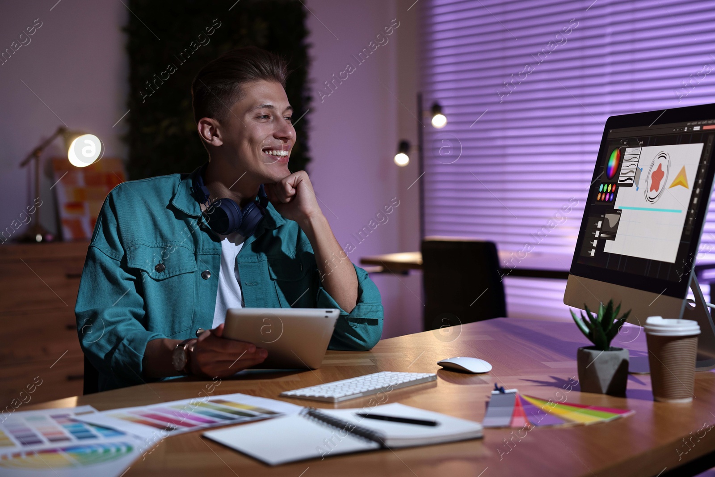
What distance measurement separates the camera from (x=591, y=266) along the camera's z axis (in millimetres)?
1482

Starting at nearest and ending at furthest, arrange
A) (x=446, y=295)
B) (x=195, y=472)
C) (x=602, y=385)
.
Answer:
1. (x=195, y=472)
2. (x=602, y=385)
3. (x=446, y=295)

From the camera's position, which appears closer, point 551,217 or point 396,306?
point 551,217

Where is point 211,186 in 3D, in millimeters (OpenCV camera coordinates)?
(-418, -149, 1822)

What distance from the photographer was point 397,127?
5.28m

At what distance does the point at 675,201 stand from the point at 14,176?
3458mm

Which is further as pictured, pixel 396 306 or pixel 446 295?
pixel 396 306

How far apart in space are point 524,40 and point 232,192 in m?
3.25

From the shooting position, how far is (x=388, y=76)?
5.21 metres

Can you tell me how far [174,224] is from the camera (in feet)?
5.35

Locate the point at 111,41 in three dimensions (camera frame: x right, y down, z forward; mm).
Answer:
(-1479, -1184, 3822)

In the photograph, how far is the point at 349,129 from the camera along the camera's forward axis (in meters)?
4.95

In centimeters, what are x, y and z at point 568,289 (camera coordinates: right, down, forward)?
(52, 13, 156)

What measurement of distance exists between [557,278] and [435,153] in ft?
6.94

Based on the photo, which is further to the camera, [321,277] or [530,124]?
[530,124]

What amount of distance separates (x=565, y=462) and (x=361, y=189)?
431 centimetres

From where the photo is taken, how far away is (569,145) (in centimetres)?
420

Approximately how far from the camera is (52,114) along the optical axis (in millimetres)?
3646

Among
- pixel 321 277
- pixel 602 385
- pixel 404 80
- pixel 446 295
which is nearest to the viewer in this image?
pixel 602 385

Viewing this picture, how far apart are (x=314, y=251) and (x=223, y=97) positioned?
1.73ft

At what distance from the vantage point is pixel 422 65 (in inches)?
199

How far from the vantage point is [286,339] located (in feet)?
4.14

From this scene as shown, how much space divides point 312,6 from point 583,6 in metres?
1.88
